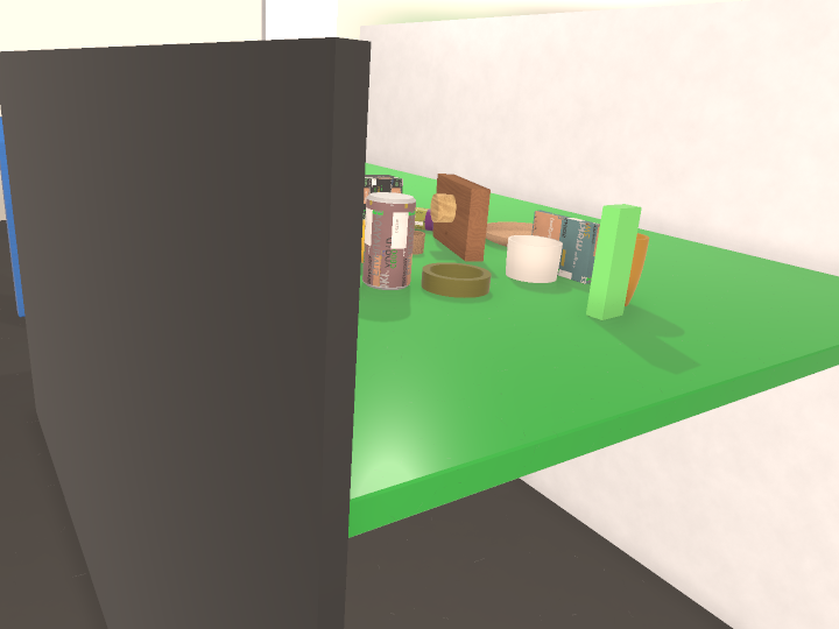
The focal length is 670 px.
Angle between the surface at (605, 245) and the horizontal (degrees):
90
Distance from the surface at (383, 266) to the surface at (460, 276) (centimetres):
13.6
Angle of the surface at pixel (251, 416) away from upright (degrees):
0
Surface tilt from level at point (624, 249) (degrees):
90
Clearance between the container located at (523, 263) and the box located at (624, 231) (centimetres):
13.1
